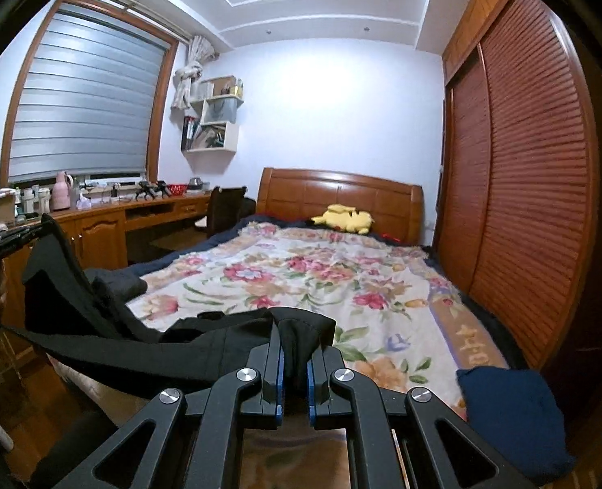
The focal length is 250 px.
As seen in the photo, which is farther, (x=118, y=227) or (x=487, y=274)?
(x=118, y=227)

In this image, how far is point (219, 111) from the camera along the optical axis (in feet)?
7.175

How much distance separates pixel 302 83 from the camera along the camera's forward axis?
2.138 metres

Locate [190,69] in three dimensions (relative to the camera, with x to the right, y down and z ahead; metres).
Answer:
(-1.074, -1.757, 1.938)

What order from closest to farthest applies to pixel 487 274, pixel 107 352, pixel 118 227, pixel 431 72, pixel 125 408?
pixel 107 352, pixel 125 408, pixel 487 274, pixel 118 227, pixel 431 72

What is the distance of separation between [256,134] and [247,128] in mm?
125

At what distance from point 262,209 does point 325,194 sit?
57.2 cm

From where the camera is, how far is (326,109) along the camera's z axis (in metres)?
2.135

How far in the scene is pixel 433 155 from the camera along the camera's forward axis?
6.544 feet

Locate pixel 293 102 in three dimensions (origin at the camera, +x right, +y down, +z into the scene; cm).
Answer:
(-6.5, -134.3, 217.7)

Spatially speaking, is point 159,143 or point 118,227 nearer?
point 118,227

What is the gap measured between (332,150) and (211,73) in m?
1.647

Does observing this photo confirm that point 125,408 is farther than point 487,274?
No

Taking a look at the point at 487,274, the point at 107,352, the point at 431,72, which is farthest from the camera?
the point at 431,72

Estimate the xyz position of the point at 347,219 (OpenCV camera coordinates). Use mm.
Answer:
(349, -189, 1911)

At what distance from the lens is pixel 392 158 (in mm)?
2077

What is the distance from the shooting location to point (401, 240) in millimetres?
2077

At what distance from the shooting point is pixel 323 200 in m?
2.183

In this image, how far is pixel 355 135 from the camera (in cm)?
211.7

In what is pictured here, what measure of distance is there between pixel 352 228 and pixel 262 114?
1394 mm

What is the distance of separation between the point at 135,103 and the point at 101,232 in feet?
4.146

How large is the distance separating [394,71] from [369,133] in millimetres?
742

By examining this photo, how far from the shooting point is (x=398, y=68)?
1.911 m
